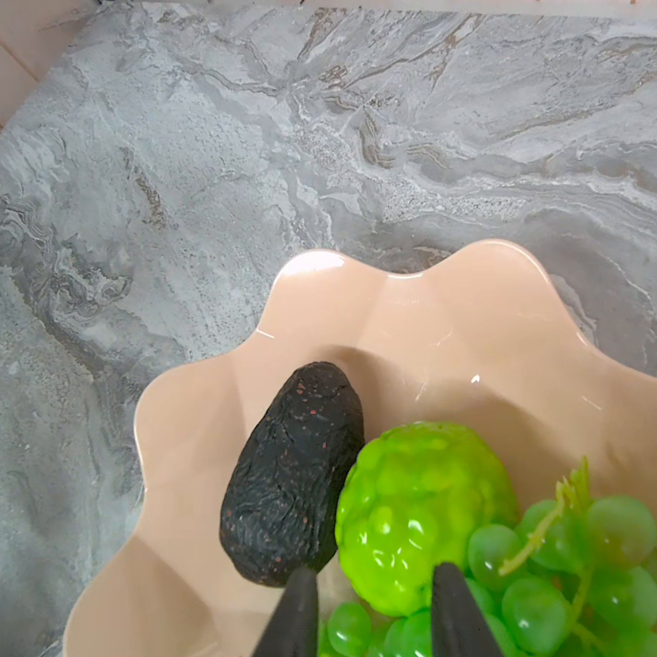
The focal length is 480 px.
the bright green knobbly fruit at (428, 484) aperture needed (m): 0.066
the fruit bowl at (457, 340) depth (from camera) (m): 0.223
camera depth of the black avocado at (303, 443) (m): 0.202
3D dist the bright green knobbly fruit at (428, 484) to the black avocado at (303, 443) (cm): 6.0
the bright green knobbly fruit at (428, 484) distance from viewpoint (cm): 16.6
